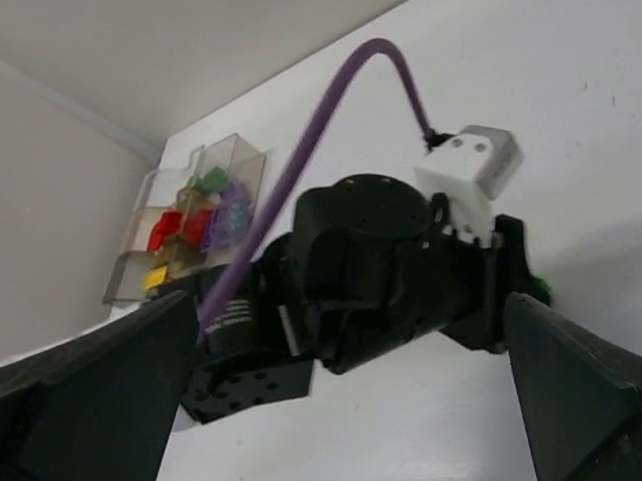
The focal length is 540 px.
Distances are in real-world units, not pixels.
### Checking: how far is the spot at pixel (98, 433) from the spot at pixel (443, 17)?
71.8 cm

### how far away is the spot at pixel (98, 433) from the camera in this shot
10.1 cm

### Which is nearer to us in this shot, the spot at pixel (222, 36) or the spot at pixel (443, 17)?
the spot at pixel (443, 17)

